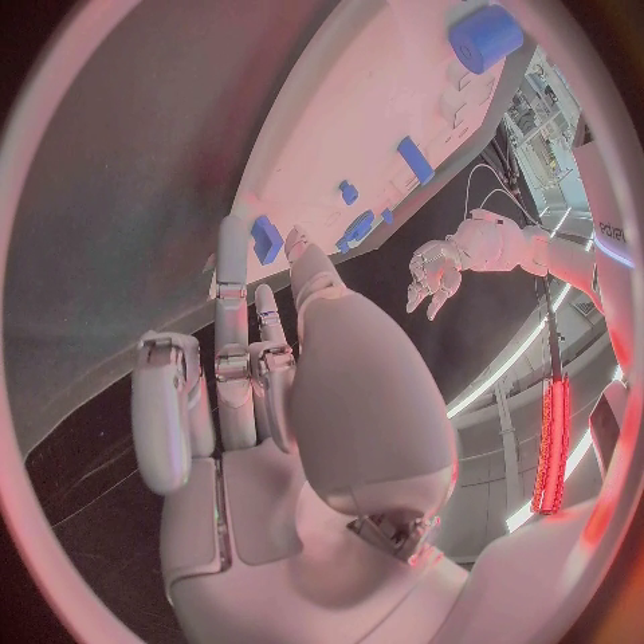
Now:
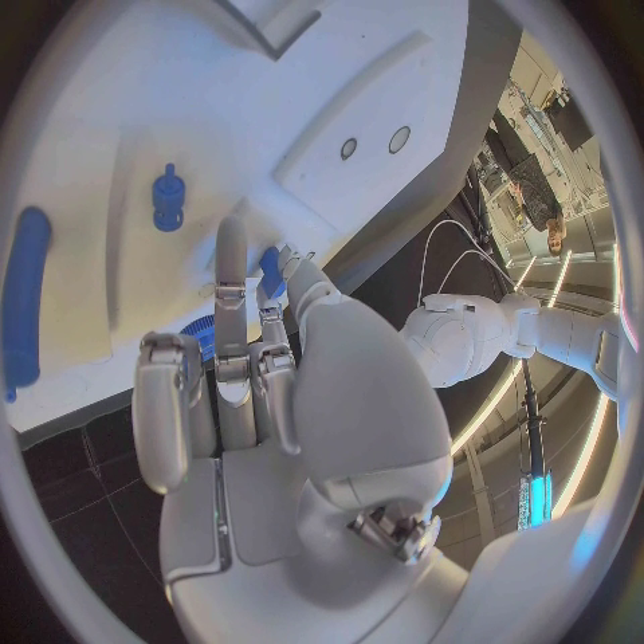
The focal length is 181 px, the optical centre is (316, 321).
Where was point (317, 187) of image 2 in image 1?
[425, 156]
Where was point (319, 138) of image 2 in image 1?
[433, 141]
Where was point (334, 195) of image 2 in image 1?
[428, 159]
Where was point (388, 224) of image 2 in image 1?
[440, 170]
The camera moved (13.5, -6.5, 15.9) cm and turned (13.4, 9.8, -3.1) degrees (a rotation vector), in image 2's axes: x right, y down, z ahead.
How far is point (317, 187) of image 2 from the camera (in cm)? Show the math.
Match in image 1: (425, 156)
Lens distortion: too large to triangulate
Depth ≈ 10.9 cm
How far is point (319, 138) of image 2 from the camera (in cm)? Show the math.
Match in image 1: (433, 141)
Lens distortion: too large to triangulate
Depth ≈ 7.8 cm
